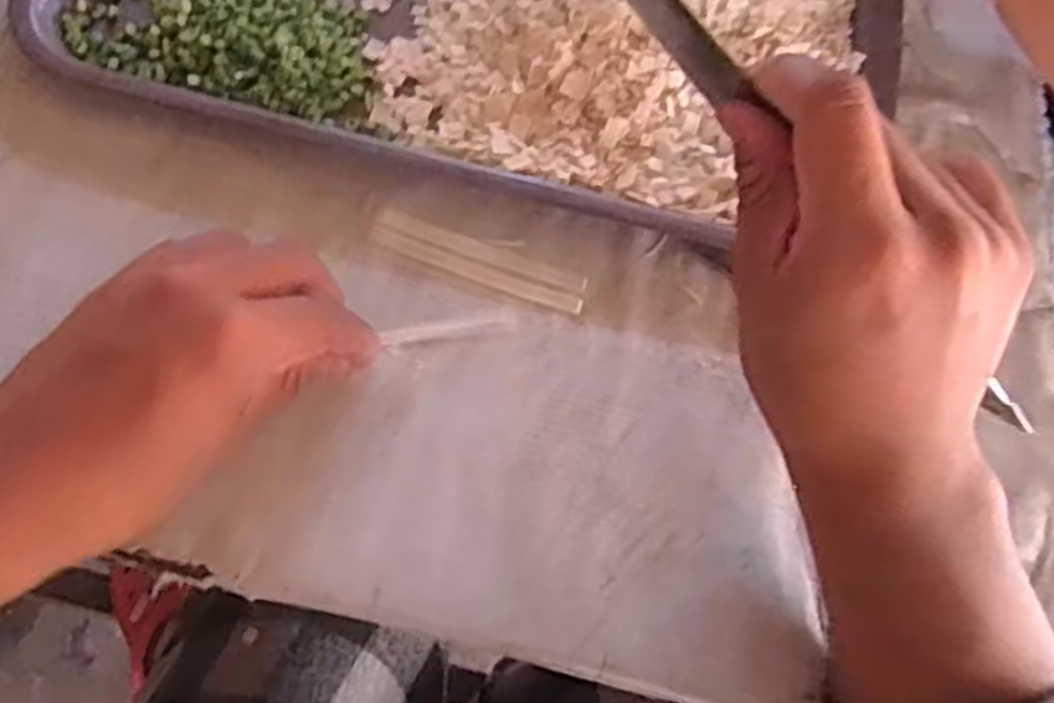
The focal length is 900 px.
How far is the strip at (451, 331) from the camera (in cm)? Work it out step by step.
Edges: (378, 341), (511, 321)
Real span ≈ 5.7 cm
Span in pixels = sqrt((511 - 378)^2 + (341 - 321)^2) = 134 px
Depth = focal length * real span / span in pixels = 900 * 5.7 / 134 = 38.3 cm
